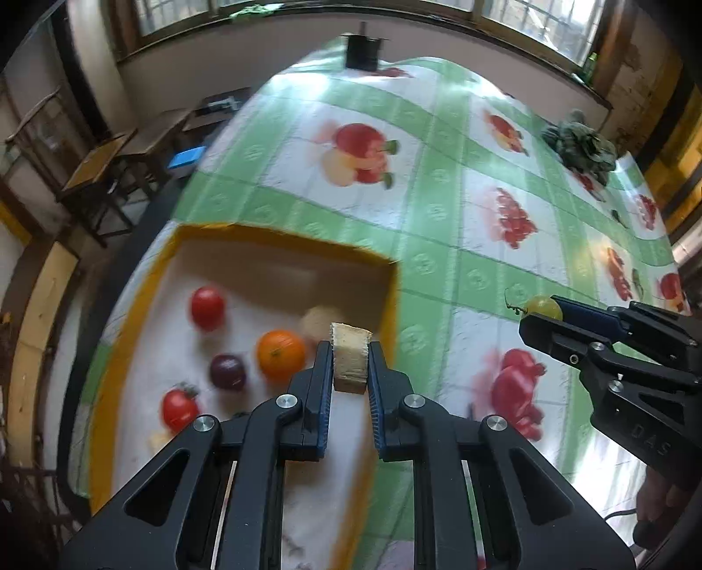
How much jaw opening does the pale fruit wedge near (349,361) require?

Approx. 1.4 centimetres

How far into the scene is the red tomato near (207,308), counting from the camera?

Approx. 17.3 centimetres

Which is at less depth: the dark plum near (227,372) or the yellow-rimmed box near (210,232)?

The dark plum

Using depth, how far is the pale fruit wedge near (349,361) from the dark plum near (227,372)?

Approx. 9.8 centimetres

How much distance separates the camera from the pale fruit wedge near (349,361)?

Approx. 10.9 centimetres

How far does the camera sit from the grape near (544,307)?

Approx. 12.2 centimetres

